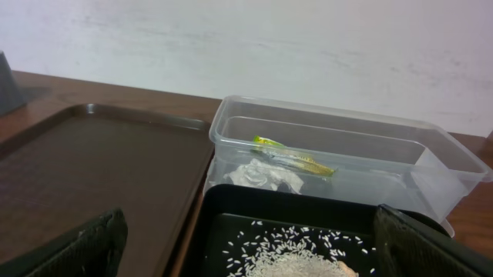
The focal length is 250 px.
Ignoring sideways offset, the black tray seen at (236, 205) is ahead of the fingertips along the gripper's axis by 171 mm.
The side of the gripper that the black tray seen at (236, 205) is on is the left.
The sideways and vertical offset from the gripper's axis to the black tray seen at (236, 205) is 10 mm to the left and 130 mm down.
